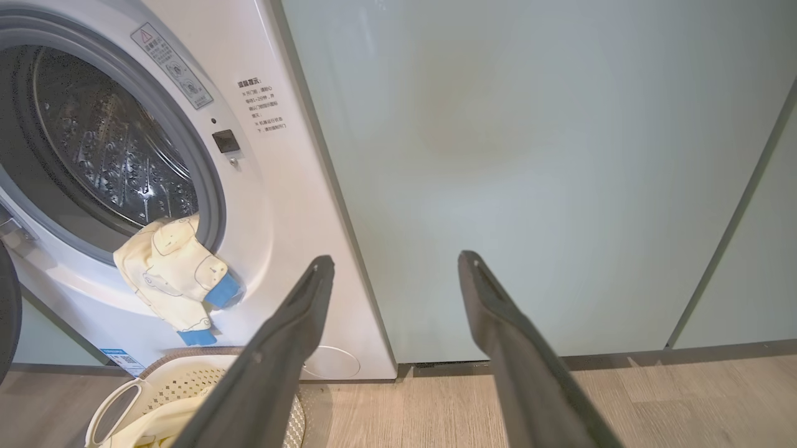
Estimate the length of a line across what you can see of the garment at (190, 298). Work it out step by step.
Physical size ≈ 22.2 cm
Edge pixels: (147, 224), (215, 341)
Size in pixels = √((215 − 147)² + (341 − 224)²) = 135 px
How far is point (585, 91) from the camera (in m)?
0.254
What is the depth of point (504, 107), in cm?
26.6
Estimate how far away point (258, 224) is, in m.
0.381
